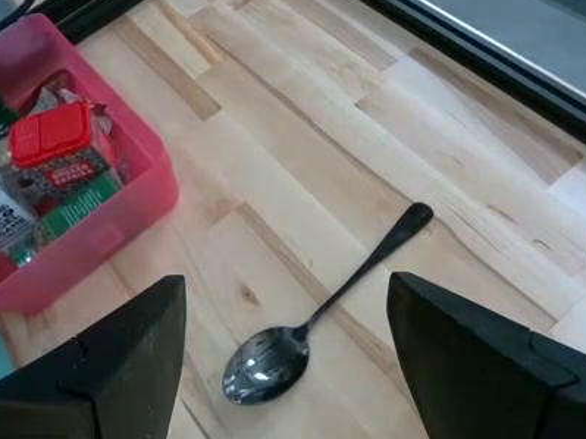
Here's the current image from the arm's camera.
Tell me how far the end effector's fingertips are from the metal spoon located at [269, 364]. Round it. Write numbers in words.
Twenty-three centimetres.

